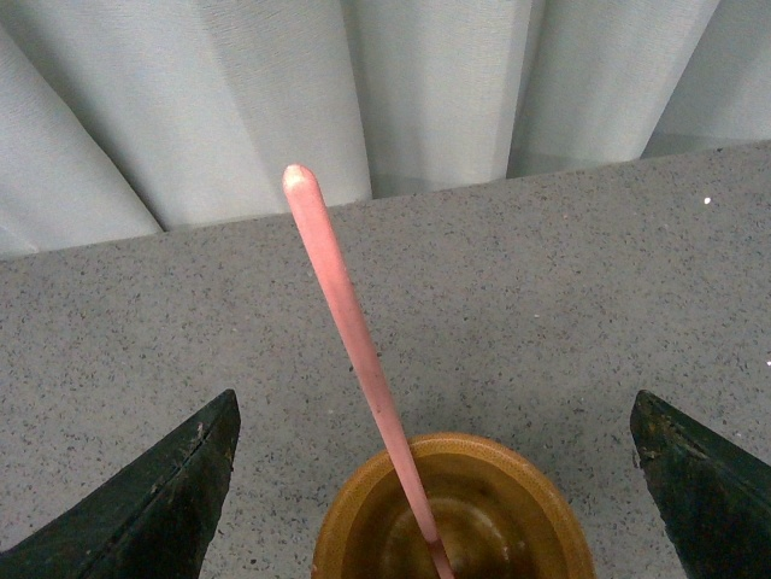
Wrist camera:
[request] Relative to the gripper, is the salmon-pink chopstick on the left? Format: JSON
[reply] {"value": true}
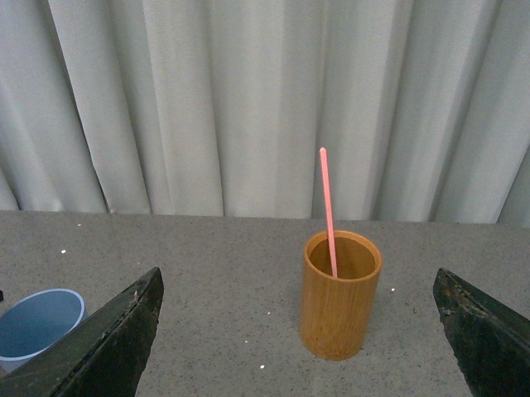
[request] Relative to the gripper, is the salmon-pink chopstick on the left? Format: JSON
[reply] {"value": false}
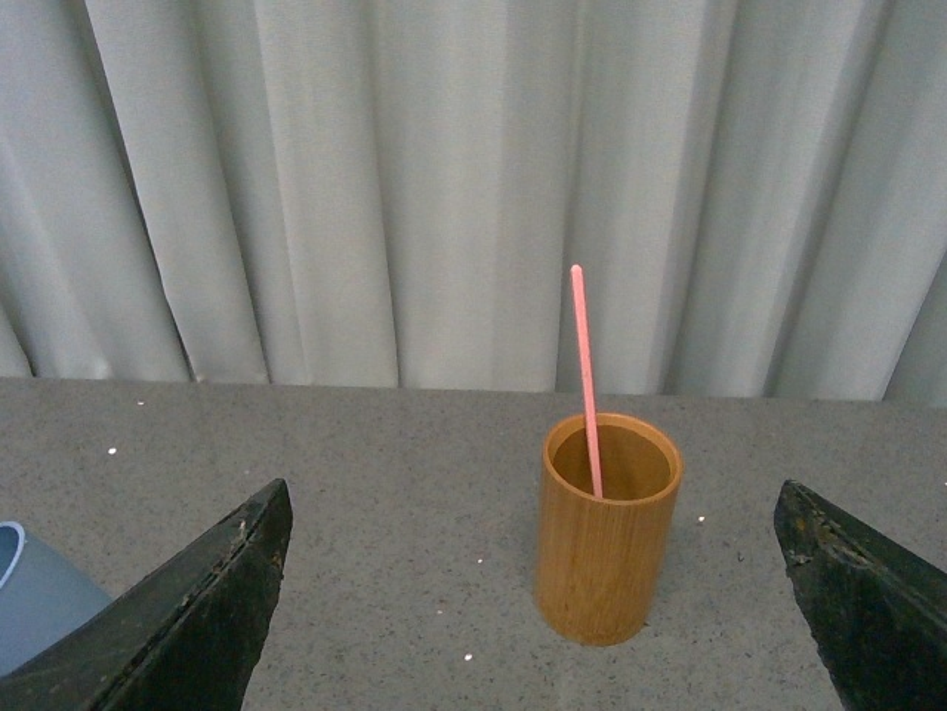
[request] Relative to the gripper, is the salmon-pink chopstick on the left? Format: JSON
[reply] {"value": false}
